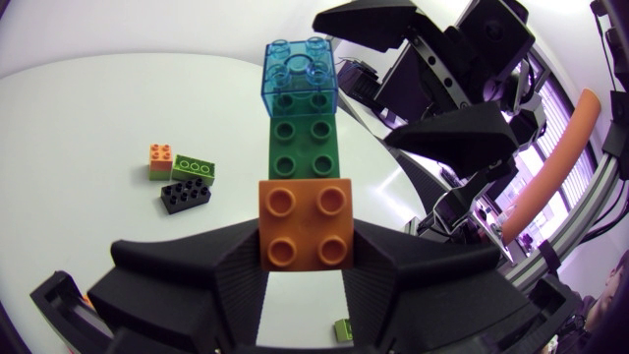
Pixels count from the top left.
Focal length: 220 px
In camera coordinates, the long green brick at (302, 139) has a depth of 10 cm.
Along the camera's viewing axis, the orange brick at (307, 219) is 8 cm out.
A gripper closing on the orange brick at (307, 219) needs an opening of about 4 cm.
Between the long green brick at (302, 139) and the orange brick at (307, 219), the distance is 3 cm.
